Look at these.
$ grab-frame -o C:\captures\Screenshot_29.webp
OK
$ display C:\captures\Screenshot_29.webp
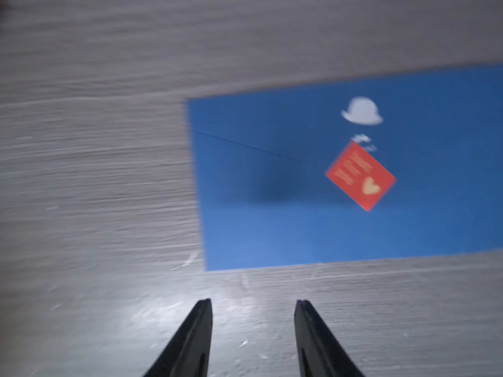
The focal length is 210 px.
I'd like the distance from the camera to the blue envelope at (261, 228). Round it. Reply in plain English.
In camera coordinates, the blue envelope at (261, 228) has a depth of 0.14m.
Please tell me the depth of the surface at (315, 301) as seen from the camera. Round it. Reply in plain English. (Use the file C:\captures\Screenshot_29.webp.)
Seen from the camera, the surface at (315, 301) lies at a depth of 0.15m.
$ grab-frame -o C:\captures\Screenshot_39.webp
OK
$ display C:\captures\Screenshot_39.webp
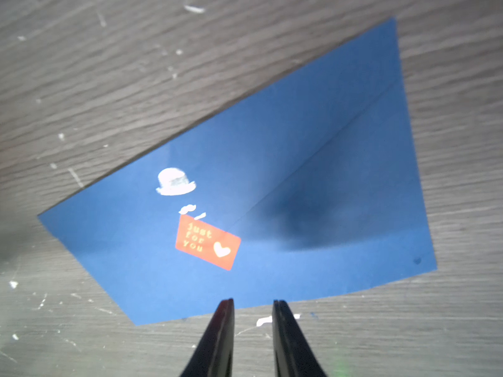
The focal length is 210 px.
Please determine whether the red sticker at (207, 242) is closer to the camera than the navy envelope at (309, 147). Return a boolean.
false
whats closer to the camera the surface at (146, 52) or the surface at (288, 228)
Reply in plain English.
Comparing the surface at (146, 52) and the surface at (288, 228), the smaller distance from the camera belongs to the surface at (146, 52).
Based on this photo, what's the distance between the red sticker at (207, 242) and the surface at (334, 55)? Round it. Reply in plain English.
The straight-line distance between the red sticker at (207, 242) and the surface at (334, 55) is 0.11m.
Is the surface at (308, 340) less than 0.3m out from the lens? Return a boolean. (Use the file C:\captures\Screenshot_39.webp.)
true
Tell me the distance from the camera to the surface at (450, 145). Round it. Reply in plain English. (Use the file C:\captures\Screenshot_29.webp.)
The distance from the camera to the surface at (450, 145) is 0.13m.
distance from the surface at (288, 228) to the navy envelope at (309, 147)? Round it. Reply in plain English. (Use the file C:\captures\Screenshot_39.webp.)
Between the surface at (288, 228) and the navy envelope at (309, 147), the distance is 0.04m.
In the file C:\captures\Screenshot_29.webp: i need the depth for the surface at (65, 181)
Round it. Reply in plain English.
From the lens, the surface at (65, 181) is about 0.15m away.
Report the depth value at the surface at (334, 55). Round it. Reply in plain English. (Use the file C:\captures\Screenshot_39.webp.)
The surface at (334, 55) lies at roughly 0.08m from the camera.
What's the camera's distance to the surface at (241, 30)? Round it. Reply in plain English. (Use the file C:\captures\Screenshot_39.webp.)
Seen from the camera, the surface at (241, 30) lies at a depth of 0.08m.
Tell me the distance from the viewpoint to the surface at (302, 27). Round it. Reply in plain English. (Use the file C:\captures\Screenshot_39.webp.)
The z-distance from the camera to the surface at (302, 27) is 0.07m.
